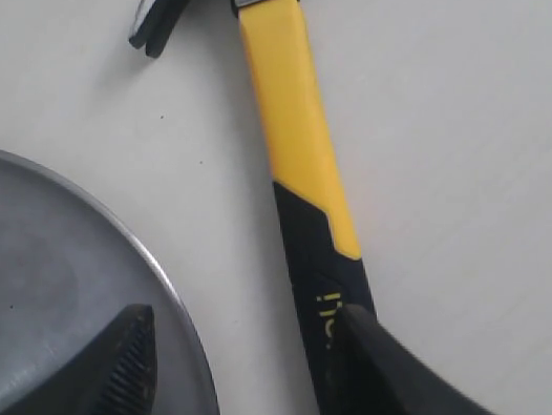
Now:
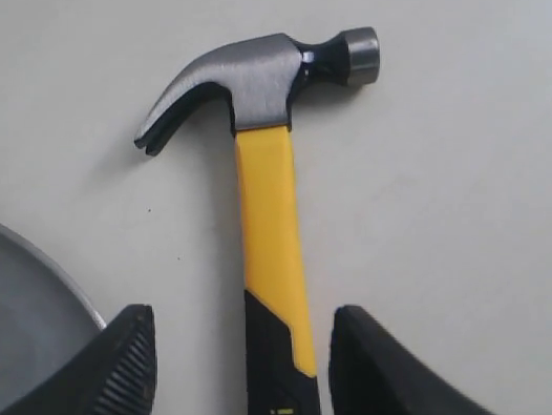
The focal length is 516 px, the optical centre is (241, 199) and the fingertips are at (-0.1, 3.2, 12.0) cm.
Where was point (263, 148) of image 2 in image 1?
[271, 23]
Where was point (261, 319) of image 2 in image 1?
[294, 209]
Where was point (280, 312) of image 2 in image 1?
[313, 198]
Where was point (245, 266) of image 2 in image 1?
[269, 157]
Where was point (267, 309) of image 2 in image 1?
[298, 197]
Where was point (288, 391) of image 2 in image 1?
[332, 276]
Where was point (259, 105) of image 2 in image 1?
out of view
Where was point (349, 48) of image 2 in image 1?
out of view
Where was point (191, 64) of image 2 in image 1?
out of view
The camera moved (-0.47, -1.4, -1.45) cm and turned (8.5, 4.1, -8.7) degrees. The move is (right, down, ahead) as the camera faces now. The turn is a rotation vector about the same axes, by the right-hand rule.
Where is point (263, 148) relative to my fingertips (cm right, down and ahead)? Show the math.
In image 1: (271, 23)
Lens distortion: small
Without the rotation = (271, 23) rotated by (-8.5, -4.1, 8.7) degrees = (253, 109)
Parallax in y = 109 - 148 = -39 px
Pixels from centre = 109 - 199 = -90 px
Depth = (focal length × move down - pixels from centre × move ahead) / parallax = (516 × (-1.4) - (-90) × (-1.45)) / (-39) = (-722.4 - 130.5) / (-39) = -852.9 / (-39) = 21.9 cm
Right of the camera = (x - centre x) × depth / focal length = (263 - 241) × 21.9 / 516 = 0.9 cm
Down from the camera = (y - centre y) × depth / focal length = (148 - 199) × 21.9 / 516 = -2.2 cm
From the fingertips = (right, down, depth) - fingertips = (0.9, -2.2, 21.9) - (-0.1, 3.2, 12.0) = (1.0, -5.4, 9.9) cm
Between the fingers? no
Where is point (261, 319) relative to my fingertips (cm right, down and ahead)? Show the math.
In image 1: (294, 209)
Lens distortion: small
Without the rotation = (294, 209) rotated by (-8.5, -4.1, 8.7) degrees = (249, 291)
Parallax in y = 291 - 319 = -28 px
Pixels from centre = 291 - 199 = 92 px
Depth = (focal length × move down - pixels from centre × move ahead) / parallax = (516 × (-1.4) - 92 × (-1.45)) / (-28) = (-722.4 - (-133.4)) / (-28) = -589 / (-28) = 21.0 cm
Right of the camera = (x - centre x) × depth / focal length = (261 - 241) × 21.0 / 516 = 0.8 cm
Down from the camera = (y - centre y) × depth / focal length = (319 - 199) × 21.0 / 516 = 4.9 cm
From the fingertips = (right, down, depth) - fingertips = (0.8, 4.9, 21.0) - (-0.1, 3.2, 12.0) = (0.9, 1.7, 9.0) cm
Between the fingers? no
